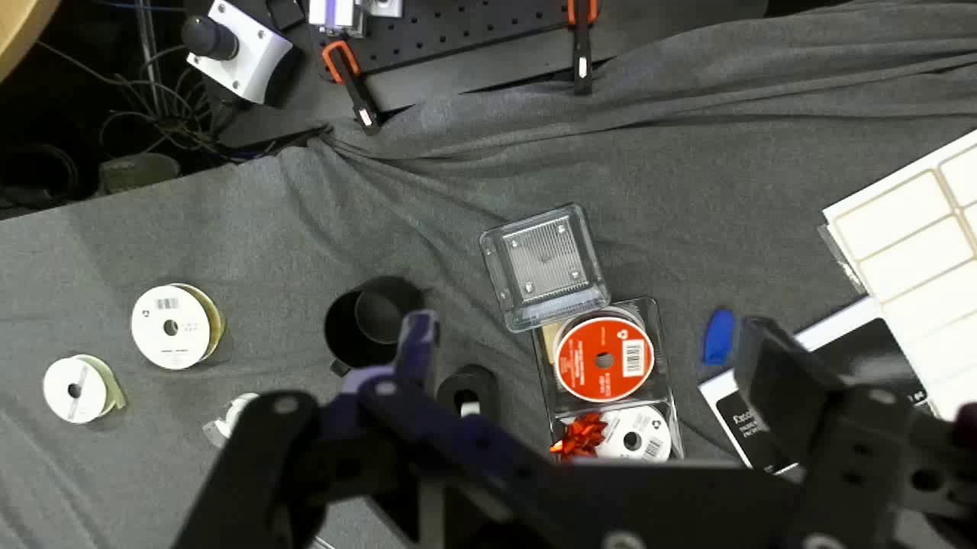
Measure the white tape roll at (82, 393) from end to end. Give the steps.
True span ≈ 9.1 cm
Edges: (47, 402), (112, 374)
Span in the image = sqrt((112 - 47)^2 + (402 - 374)^2) = 71 px
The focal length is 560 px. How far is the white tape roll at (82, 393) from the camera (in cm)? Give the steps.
Distance from the camera = focal length * true span / span in the image = 560 * 9.1 / 71 = 71.8 cm
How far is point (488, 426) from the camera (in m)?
0.10
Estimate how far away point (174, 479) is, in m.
0.72
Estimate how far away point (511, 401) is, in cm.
64.2
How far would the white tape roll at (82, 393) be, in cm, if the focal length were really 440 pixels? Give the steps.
Distance from the camera = focal length * true span / span in the image = 440 * 9.1 / 71 = 56.4 cm
